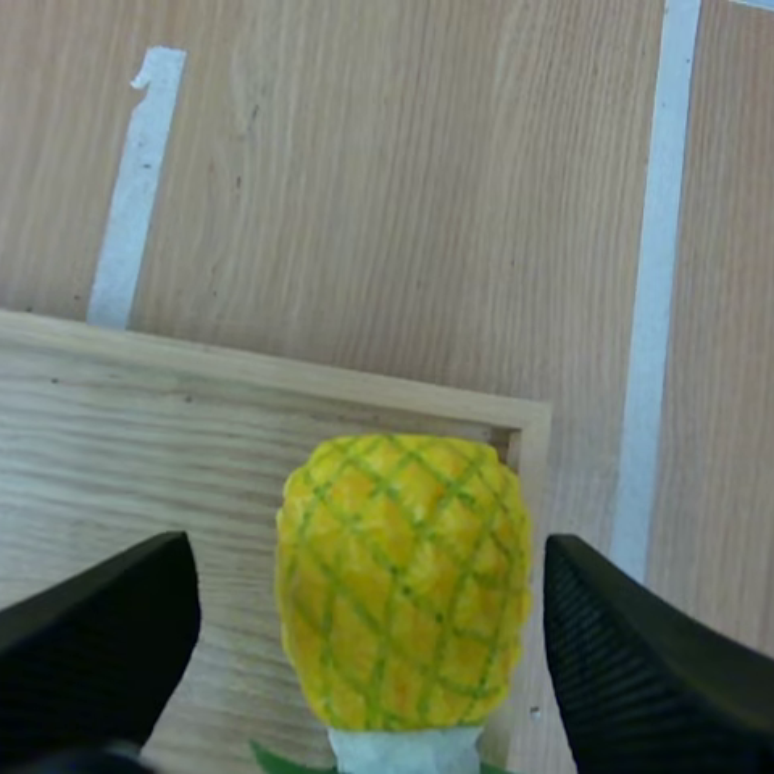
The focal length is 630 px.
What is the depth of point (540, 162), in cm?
20.1
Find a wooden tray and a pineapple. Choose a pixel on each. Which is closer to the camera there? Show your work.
Wooden tray: at (79, 439), depth ≈ 17.0 cm
Pineapple: at (402, 563), depth ≈ 12.0 cm
Compare the depths: 12.0 < 17.0
Answer: pineapple
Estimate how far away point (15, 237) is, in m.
0.18
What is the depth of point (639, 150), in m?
0.20
